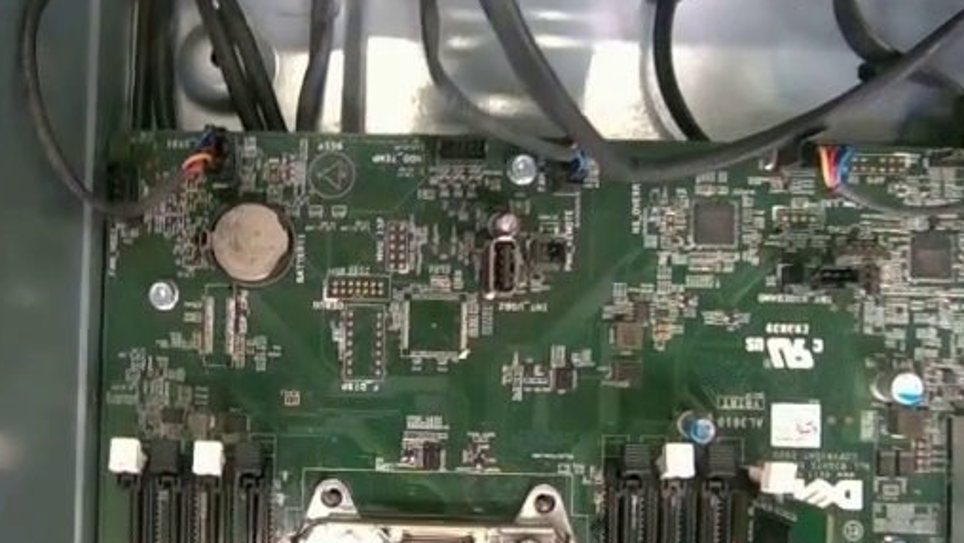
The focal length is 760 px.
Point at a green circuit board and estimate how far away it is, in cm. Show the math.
Position in the image: (456, 337)
Edge pixels: (101, 416), (947, 454)
Apparent size = sqrt((947 - 101)^2 + (454 - 416)^2) = 847 px
Physical size: about 22.5 cm
Distance = focal length * physical size / apparent size = 760 * 22.5 / 847 = 20.2 cm
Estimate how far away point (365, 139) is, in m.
0.201
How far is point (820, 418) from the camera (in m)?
0.198
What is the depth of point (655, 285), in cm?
19.9
